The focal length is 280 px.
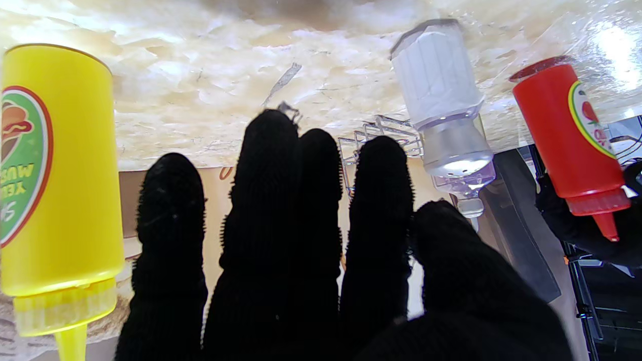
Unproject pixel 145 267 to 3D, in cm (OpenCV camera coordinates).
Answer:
(-5.4, 2.7, 8.3)

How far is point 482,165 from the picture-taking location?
0.535ft

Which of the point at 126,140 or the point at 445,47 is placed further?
the point at 126,140

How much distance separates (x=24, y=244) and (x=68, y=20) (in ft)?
0.33

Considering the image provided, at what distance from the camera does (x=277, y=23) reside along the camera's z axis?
5.77 inches

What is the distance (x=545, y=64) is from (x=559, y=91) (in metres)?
0.03

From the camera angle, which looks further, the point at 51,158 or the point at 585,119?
the point at 585,119

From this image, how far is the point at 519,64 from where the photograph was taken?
257 mm

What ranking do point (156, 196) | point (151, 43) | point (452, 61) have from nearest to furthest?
point (156, 196), point (151, 43), point (452, 61)

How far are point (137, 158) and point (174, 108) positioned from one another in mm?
146

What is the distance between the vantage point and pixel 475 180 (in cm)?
25.6

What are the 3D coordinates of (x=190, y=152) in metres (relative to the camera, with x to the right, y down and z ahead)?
(-0.164, -0.035, 0.341)

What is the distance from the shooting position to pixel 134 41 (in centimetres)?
13.9

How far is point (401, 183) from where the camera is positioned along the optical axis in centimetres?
10.0

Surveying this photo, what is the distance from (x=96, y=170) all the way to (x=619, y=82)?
1.892 feet

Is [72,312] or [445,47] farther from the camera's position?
[445,47]

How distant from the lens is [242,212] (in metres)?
0.08

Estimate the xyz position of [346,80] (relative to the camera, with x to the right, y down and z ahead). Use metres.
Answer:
(0.020, -0.081, 0.224)

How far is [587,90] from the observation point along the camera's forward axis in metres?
0.38

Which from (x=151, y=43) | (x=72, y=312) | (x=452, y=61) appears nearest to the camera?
(x=72, y=312)

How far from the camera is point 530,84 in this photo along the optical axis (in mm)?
268

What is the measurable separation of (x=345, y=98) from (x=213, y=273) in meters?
0.27

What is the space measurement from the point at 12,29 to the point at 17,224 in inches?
3.48
